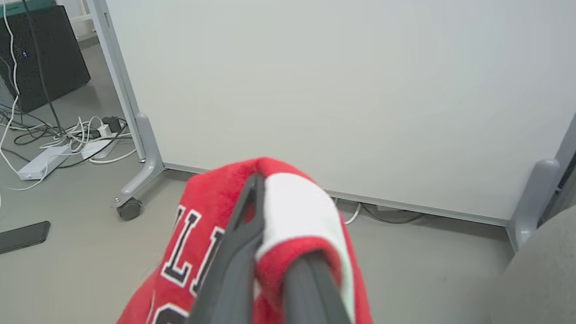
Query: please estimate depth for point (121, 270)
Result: Roughly 0.697 m.
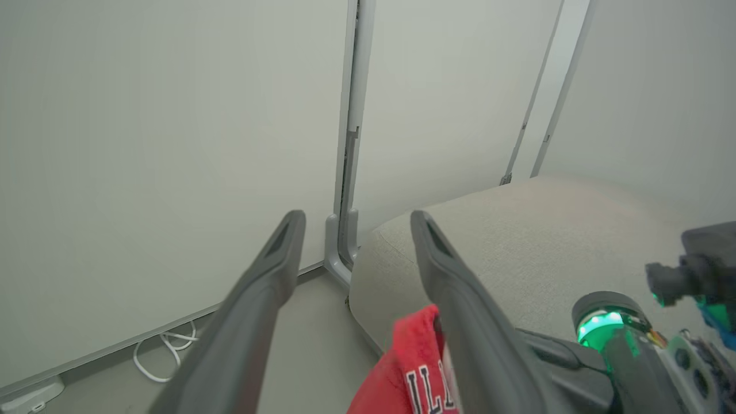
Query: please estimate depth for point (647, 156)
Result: Roughly 1.056 m.
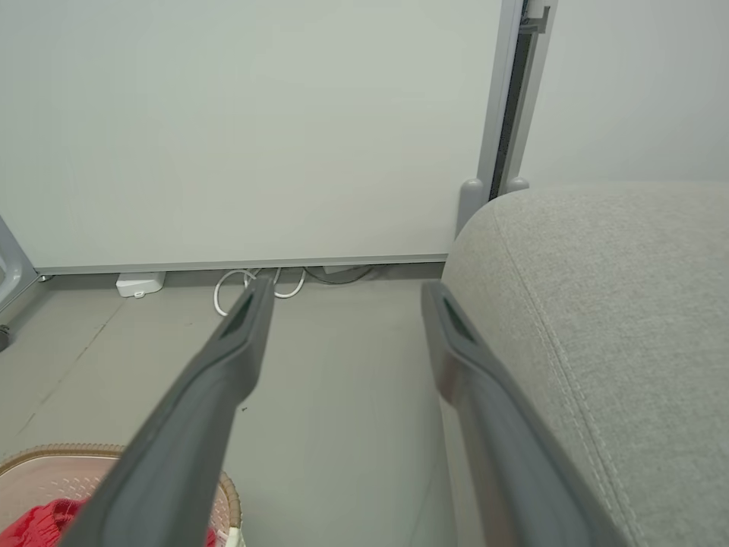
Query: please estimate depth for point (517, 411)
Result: Roughly 0.066 m.
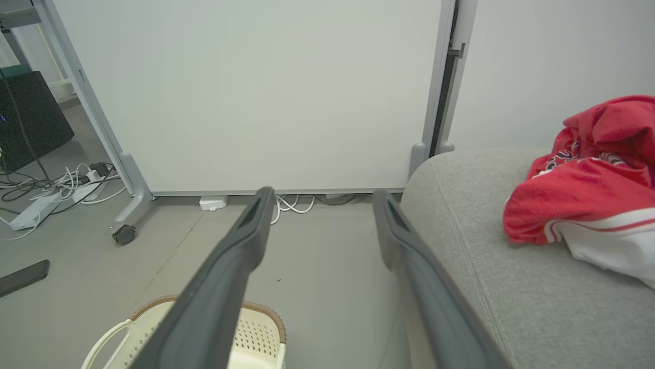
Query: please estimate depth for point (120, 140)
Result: Roughly 0.783 m.
